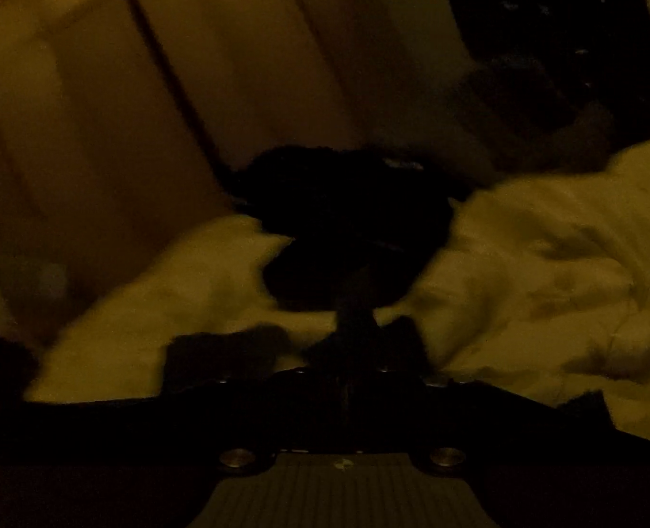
Find the distance between pixel <198, 147> and the camera.
Answer:
In this image, the depth of pixel <198, 147> is roughly 136.7 cm.
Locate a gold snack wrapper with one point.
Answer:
I can't spot any gold snack wrapper.
Say whether the dark garment at pixel <350, 225> is located less than 60 cm from the camera that shot this. Write 1 for yes and 0 for no.
Answer:
1
